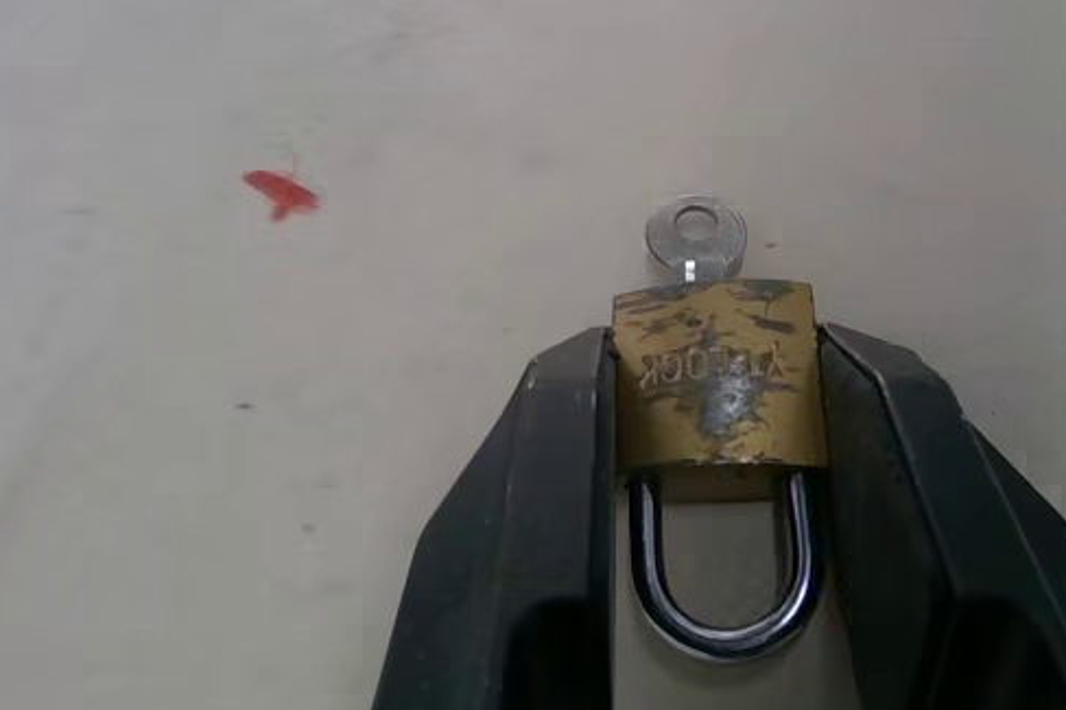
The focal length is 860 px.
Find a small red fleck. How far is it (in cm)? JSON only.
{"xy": [282, 188], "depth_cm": 12.2}
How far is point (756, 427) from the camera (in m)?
0.088
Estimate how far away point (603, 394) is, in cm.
8.0
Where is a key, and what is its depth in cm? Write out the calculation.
Location: (697, 243)
Edges: (645, 239), (745, 239)
Apparent size = 745 - 645 = 100 px
Actual size ≈ 1.2 cm
Depth = focal length × actual size / apparent size = 860 × 1.2 / 100 = 10.3 cm
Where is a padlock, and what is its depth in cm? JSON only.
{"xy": [713, 400], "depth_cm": 9.0}
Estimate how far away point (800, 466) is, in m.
0.087
